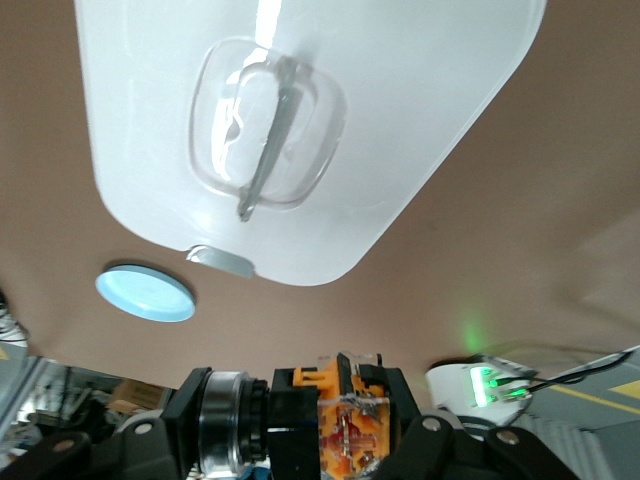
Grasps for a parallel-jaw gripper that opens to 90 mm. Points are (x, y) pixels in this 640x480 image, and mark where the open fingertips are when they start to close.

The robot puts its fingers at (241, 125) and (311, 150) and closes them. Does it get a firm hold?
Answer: No

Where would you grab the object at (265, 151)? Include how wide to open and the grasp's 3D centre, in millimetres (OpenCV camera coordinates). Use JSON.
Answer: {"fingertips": [[218, 190], [276, 213]], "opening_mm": 49, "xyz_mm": [-59, -31, 307]}

